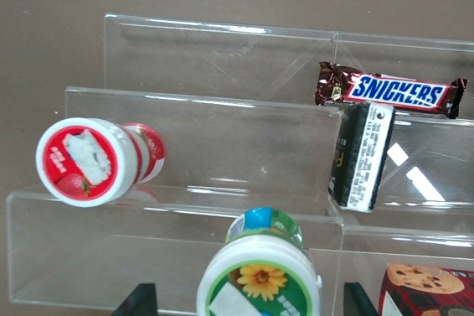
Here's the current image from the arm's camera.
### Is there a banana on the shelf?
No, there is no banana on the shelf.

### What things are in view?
Snickers bar, black box, two round containers, cookie box, clear shelf

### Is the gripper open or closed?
The gripper is open.

### What's the forward offset of the cookie box at <456, 307> from the fingertips along the tool axis? Use centimeters. Just the number.
1.5

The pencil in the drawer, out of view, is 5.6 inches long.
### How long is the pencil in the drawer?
The pencil in the drawer is 5.6 inches long.

